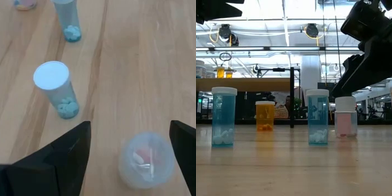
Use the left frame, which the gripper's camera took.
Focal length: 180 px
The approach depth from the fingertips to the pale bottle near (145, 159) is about 0.034 metres.
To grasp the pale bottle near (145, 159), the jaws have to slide right.
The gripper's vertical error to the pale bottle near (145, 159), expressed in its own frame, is 0.053 metres down.
